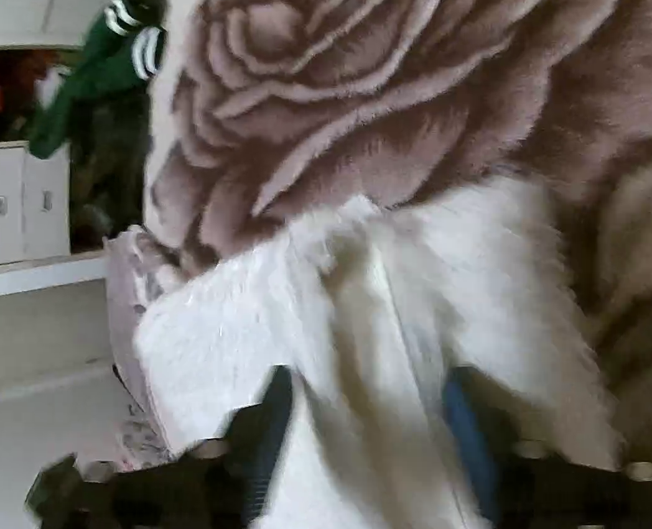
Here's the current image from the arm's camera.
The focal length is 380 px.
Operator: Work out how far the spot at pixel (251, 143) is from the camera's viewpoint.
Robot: 325 mm
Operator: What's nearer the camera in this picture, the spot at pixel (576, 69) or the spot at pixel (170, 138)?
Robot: the spot at pixel (576, 69)
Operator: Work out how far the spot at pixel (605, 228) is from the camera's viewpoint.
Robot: 144 mm
